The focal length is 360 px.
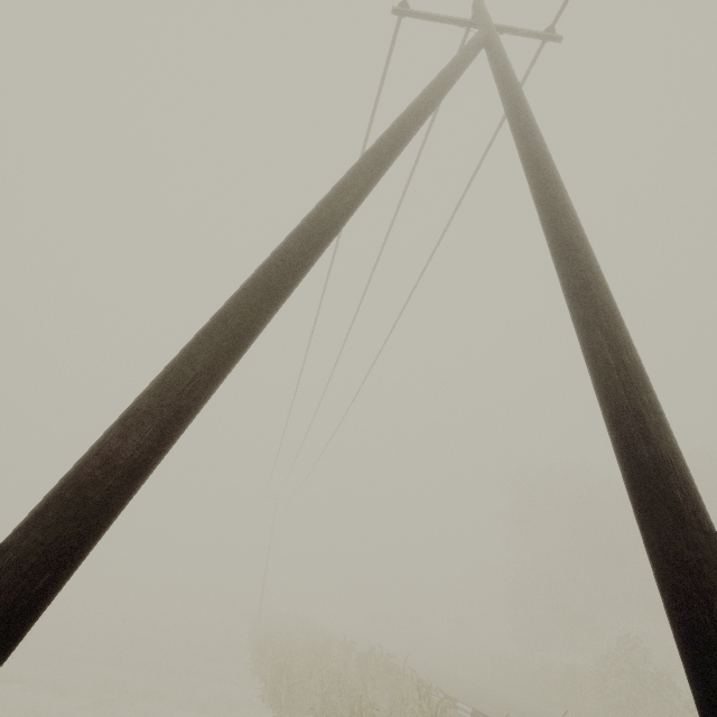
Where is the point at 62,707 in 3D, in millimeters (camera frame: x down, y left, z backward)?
(12335, 10474, -12672)

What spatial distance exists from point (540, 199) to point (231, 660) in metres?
31.2

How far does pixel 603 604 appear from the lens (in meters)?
29.0

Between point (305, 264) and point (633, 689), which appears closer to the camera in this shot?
point (305, 264)

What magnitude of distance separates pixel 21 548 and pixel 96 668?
2586cm

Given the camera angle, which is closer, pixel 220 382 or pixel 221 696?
pixel 220 382

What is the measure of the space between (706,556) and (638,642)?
24.6m

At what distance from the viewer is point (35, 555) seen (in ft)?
3.93

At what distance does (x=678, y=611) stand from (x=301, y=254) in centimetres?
240

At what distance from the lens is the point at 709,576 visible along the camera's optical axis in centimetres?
138

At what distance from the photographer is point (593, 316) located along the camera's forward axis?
2.16m

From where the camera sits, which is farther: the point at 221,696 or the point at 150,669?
the point at 150,669

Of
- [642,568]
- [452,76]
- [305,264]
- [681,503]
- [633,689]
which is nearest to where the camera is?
[681,503]

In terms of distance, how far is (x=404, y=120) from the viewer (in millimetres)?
3289

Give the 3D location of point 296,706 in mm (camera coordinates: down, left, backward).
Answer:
(12925, 2310, -13320)

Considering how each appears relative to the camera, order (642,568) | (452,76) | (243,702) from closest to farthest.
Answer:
1. (452,76)
2. (243,702)
3. (642,568)
